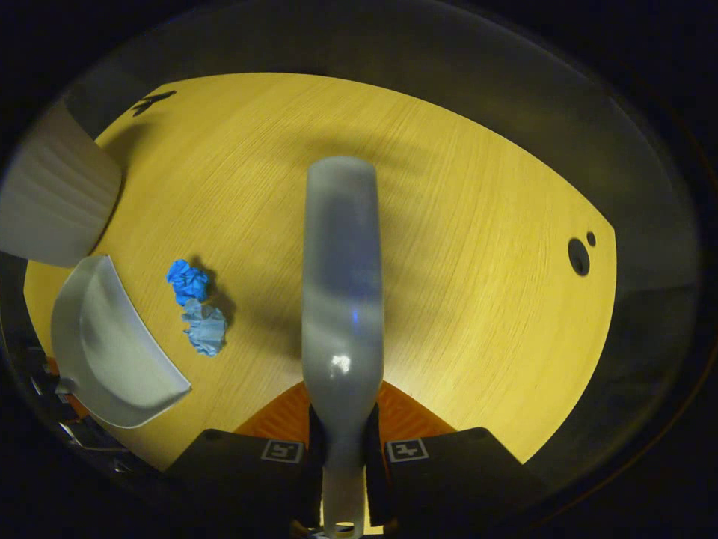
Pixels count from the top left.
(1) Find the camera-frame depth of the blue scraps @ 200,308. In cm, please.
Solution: I'd say 15.4 cm.
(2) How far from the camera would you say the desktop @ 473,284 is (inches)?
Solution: I'd estimate 7.7 in.
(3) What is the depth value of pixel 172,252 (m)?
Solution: Looks like 0.179 m.
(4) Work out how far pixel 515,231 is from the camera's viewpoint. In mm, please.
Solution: Somewhere near 212 mm.
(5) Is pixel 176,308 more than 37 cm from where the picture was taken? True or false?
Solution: False
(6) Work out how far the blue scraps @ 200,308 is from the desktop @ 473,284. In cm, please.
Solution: Around 22.8 cm.
